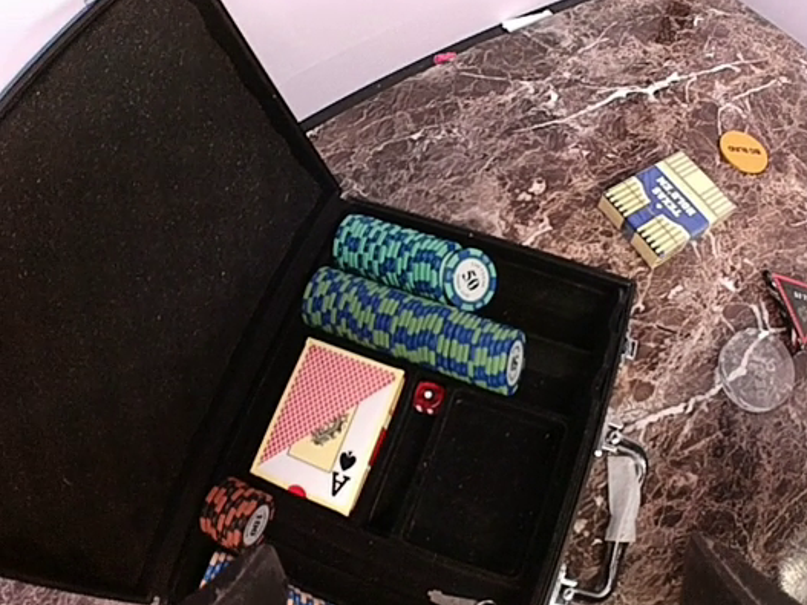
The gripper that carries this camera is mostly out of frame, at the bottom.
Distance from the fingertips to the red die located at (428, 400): 21.4 centimetres.
